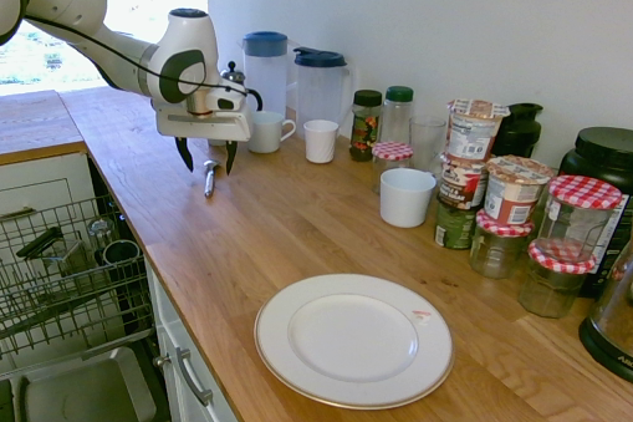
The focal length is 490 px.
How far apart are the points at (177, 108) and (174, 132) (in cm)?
5.8
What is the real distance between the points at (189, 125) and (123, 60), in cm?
20.0
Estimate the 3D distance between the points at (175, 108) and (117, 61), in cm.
16.3
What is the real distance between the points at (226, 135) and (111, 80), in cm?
24.4
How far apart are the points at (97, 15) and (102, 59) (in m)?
0.200
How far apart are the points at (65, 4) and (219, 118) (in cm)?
41.0
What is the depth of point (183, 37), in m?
0.819
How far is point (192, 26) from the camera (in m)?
0.824
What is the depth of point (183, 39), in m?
0.819
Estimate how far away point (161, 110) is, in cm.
98.1
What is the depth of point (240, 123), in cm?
97.4
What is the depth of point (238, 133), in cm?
99.3
